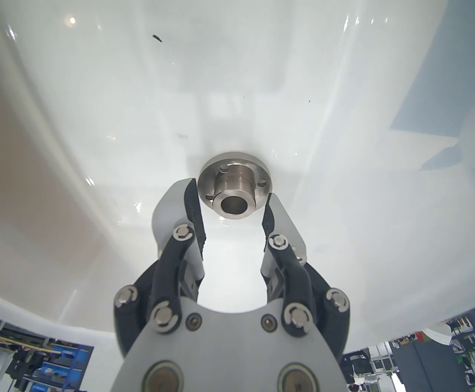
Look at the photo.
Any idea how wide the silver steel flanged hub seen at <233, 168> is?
5.2cm wide.
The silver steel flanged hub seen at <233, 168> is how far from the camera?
Estimated at 12.1cm.
